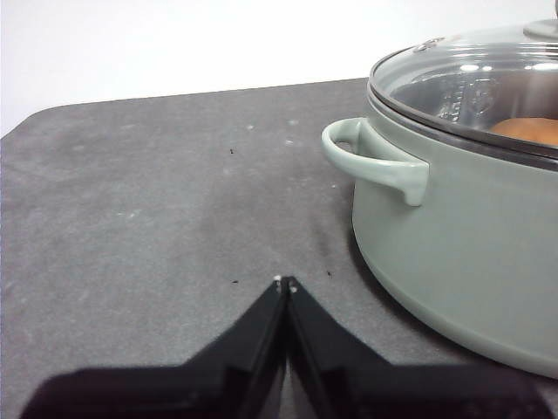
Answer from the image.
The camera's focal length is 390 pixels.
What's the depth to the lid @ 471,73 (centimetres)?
30.5 cm.

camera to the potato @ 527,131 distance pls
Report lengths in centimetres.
28.0 cm.

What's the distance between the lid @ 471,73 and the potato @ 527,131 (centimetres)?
6.2 cm.

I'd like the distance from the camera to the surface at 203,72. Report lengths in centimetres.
71.9 cm.

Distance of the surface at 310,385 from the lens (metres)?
0.083 m.

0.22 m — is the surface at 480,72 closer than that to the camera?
No.

